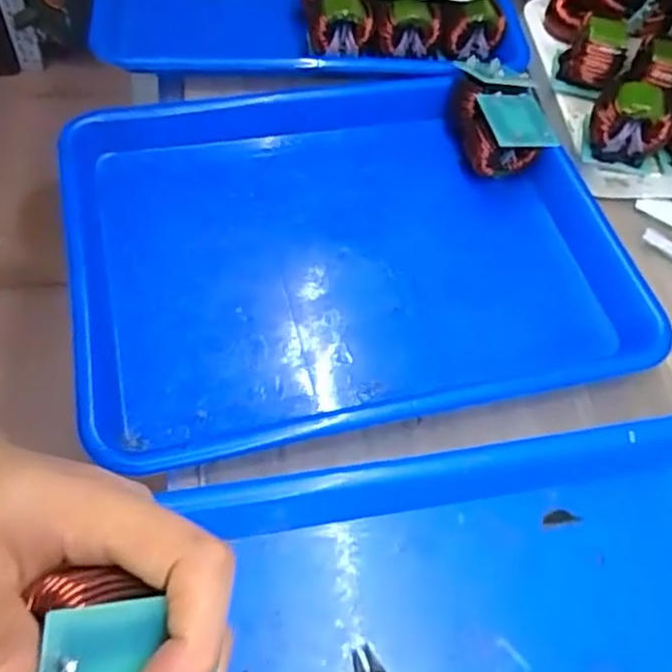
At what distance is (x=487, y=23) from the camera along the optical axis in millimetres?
503

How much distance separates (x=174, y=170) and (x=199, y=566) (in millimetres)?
348

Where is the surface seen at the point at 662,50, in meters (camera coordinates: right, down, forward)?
(0.230, -0.202, 0.476)

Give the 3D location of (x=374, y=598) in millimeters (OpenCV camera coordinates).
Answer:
(18, 125, 338)

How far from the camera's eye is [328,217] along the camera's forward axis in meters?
0.452

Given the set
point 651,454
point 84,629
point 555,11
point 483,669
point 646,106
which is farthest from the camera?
point 555,11

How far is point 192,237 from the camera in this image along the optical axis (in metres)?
0.434

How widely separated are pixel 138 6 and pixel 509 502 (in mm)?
454

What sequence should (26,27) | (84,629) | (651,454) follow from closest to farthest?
1. (84,629)
2. (651,454)
3. (26,27)

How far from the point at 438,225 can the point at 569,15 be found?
8.87 inches

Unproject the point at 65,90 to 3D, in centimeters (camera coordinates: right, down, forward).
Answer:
(-65.3, -59.3, 156.7)

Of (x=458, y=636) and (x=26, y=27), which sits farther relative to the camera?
(x=26, y=27)

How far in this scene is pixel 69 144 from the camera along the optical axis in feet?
1.384

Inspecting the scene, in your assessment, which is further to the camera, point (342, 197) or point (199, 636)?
point (342, 197)

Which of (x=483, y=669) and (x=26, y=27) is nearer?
(x=483, y=669)

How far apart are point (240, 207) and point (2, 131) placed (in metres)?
1.455

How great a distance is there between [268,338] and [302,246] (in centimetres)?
7.4

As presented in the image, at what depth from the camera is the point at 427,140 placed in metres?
0.497

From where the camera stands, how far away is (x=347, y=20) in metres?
0.489

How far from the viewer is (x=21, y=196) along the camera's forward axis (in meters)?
1.685

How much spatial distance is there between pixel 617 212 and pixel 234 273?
0.905 feet

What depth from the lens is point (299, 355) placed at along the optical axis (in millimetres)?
397

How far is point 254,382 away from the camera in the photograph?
1.260 ft
